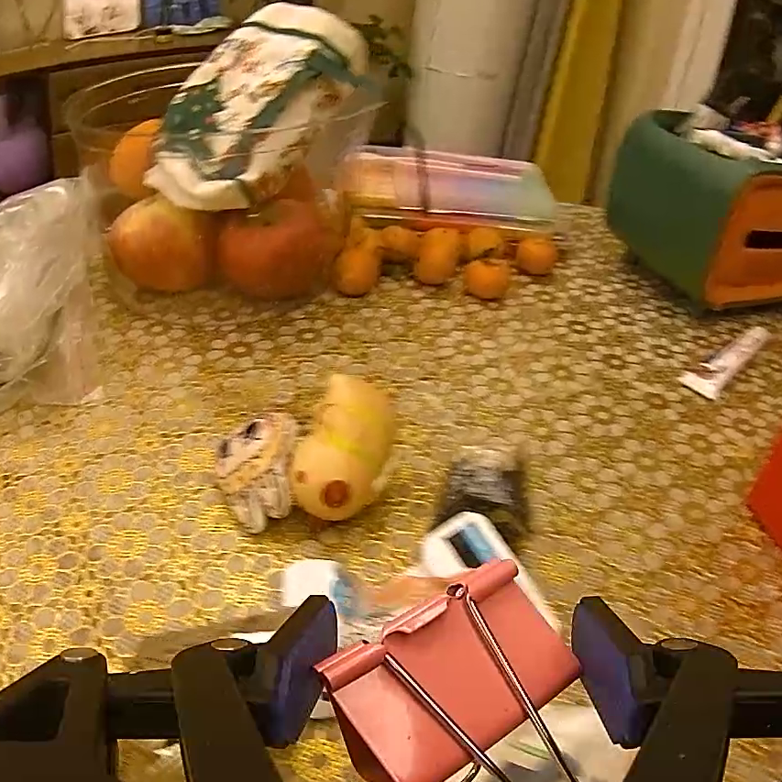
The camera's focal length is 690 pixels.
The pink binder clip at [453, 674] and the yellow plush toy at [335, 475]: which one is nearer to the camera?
the pink binder clip
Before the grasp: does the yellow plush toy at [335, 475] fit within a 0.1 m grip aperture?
yes
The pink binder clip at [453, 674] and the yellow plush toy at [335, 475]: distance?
0.205 m
